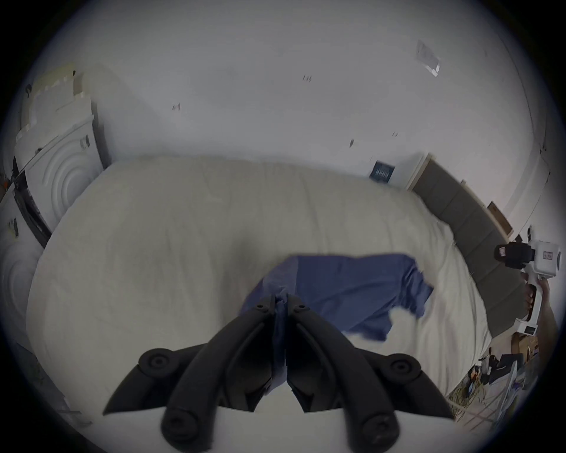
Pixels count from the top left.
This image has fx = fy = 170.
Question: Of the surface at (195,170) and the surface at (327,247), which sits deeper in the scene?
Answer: The surface at (195,170)

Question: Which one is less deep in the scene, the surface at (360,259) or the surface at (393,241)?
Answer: The surface at (360,259)

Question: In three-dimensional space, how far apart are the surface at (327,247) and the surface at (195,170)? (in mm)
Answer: 604 mm

